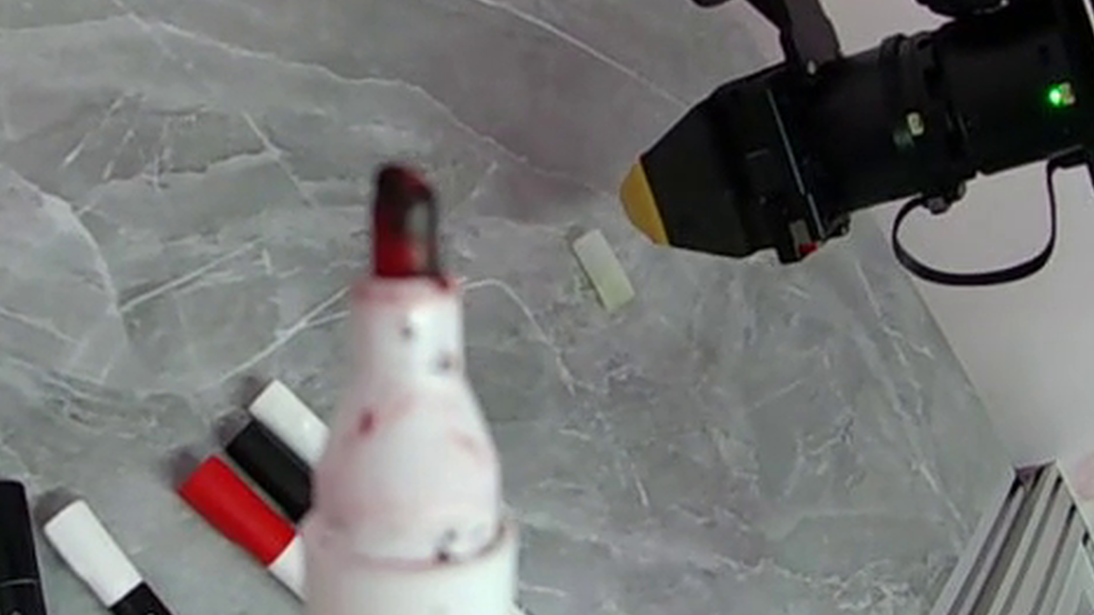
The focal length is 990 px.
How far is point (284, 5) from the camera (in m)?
0.447
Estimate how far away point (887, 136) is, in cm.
31.1
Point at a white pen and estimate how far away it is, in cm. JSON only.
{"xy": [407, 531], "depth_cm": 6.1}
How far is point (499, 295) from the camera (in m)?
0.427
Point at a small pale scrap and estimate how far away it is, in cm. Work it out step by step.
Position in the image: (597, 256)
Edges: (585, 235), (622, 305)
Apparent span = √((622 − 585)² + (305 − 235)²) = 79 px
Physical span ≈ 3.8 cm
Distance from the camera = focal length × physical span ÷ apparent span = 990 × 3.8 ÷ 79 = 47.6 cm
